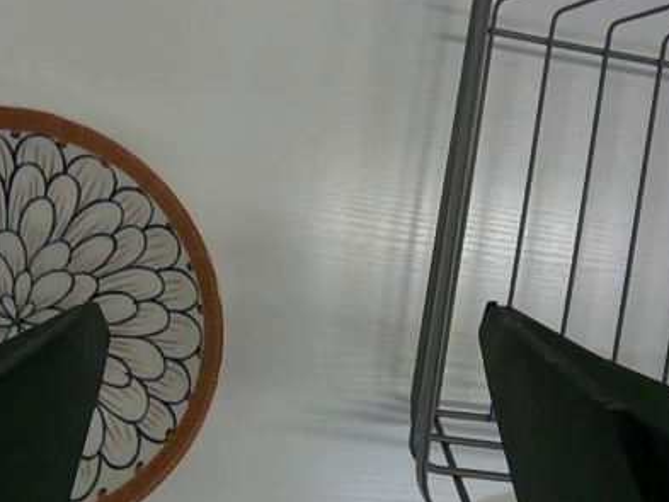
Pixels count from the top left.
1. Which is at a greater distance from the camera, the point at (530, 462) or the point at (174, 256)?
the point at (174, 256)
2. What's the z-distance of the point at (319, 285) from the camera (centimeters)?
34.4 cm
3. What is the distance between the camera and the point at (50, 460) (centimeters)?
11.6 cm
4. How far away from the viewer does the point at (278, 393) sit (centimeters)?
34.6 cm
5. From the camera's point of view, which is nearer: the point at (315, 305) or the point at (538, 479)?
the point at (538, 479)
